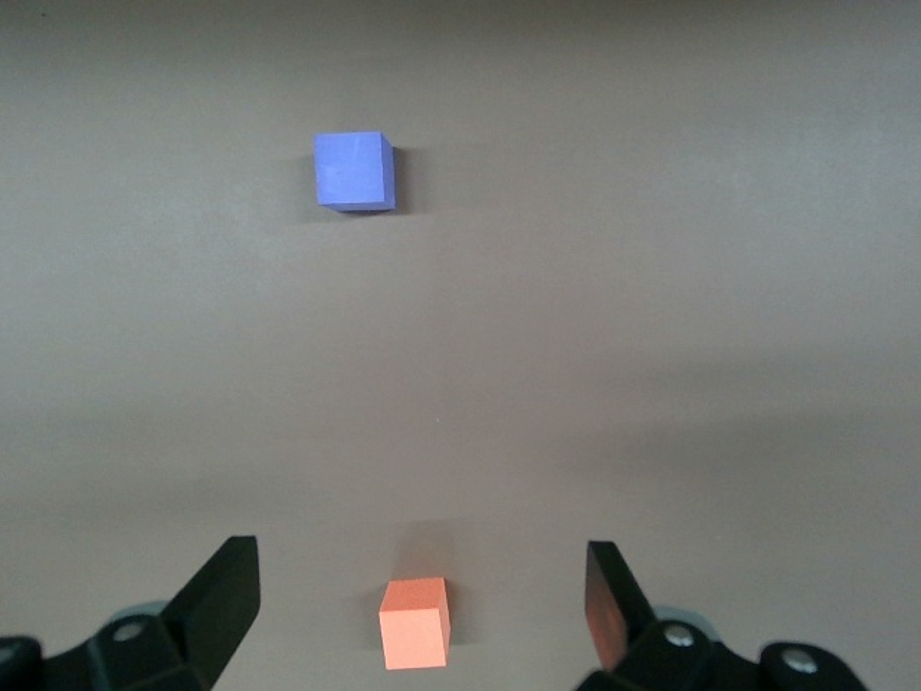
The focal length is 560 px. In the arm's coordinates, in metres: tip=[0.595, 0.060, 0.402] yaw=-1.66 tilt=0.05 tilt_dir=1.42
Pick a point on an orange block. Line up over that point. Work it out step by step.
Orange block: pixel (413, 608)
Spot straight below the gripper: (469, 361)
Error right in the picture ≈ -0.057 m
Error up in the picture ≈ -0.240 m
Picture right, in the arm's axes = (cos(yaw), sin(yaw)) = (cos(-1.66), sin(-1.66)) = (-0.089, -0.996)
Picture up, in the arm's axes = (-sin(yaw), cos(yaw)) = (0.996, -0.089)
Move = error right * picture right + error up * picture up = -0.057 * (-0.089, -0.996) + (-0.240) * (0.996, -0.089) = (-0.234, 0.078) m
Target = tip + move = (0.595, 0.060) + (-0.234, 0.078) = (0.361, 0.138) m
Length of the move = sqrt((-0.234)^2 + 0.078^2) = 0.247 m
Lined up before moving (within 0.02 m)? 0.247 >= 0.02, so no
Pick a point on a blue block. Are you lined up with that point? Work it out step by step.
Blue block: pixel (353, 159)
Spot straight below the gripper: (469, 361)
Error right in the picture ≈ -0.097 m
Error up in the picture ≈ 0.187 m
Picture right, in the arm's axes = (cos(yaw), sin(yaw)) = (cos(-1.66), sin(-1.66)) = (-0.089, -0.996)
Picture up, in the arm's axes = (-sin(yaw), cos(yaw)) = (0.996, -0.089)
Move = error right * picture right + error up * picture up = -0.097 * (-0.089, -0.996) + 0.187 * (0.996, -0.089) = (0.195, 0.080) m
Target = tip + move = (0.595, 0.060) + (0.195, 0.080) = (0.790, 0.140) m
Length of the move = sqrt(0.195^2 + 0.080^2) = 0.211 m
Lined up (within 0.02 m)? 0.211 >= 0.02, so no
